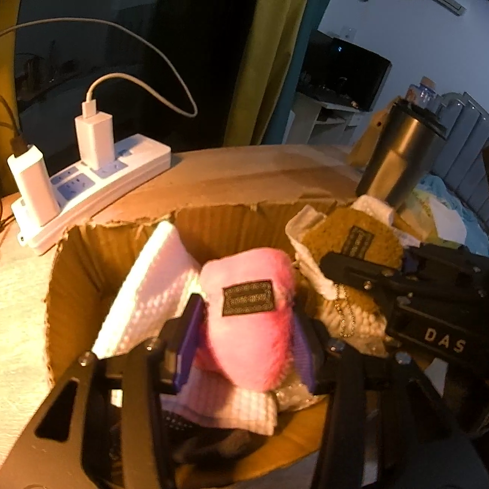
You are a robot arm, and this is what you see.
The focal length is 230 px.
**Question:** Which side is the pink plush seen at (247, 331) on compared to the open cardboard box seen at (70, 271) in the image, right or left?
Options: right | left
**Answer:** right

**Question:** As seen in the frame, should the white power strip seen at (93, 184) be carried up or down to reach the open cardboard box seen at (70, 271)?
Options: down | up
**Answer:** down

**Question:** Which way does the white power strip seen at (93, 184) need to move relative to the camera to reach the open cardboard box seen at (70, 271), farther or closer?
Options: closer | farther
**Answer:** closer

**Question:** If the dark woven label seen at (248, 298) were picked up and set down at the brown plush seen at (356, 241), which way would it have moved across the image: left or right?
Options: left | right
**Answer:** right

